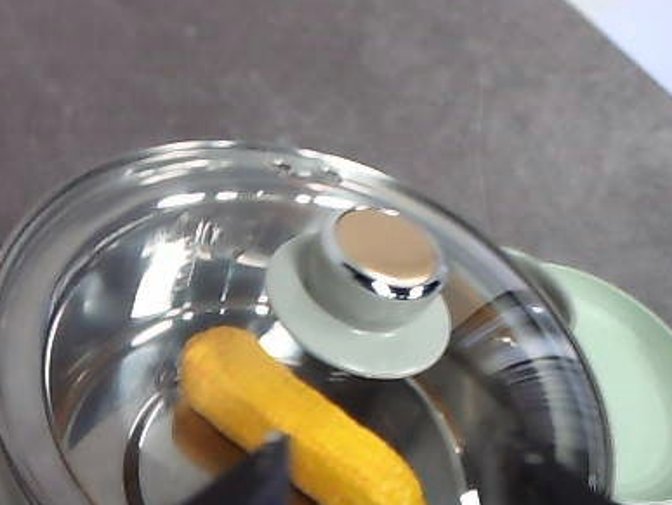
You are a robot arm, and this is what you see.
How far off is the spot at (132, 297) from whoever took this picture, in cm? Number only. 34.7
How far off is the spot at (348, 344) from whoever took this picture, in cm? Number only. 27.0
How far off is the spot at (511, 139) from whoever took this picture, in cm? Number only. 75.3
How far off is the spot at (551, 13) from whoever took this picture, in cm? Number only. 102.1
How far off is the spot at (591, 87) from whoever took this picture, in cm? Number only. 89.4
How far off is the spot at (400, 262) from whoever took this picture, in cm? Number only. 26.9
More than 100 cm between the camera and the spot at (202, 92)? True or false? false
Checking: how far is the spot at (400, 262) from the spot at (551, 13), in cm? Number only. 85.4
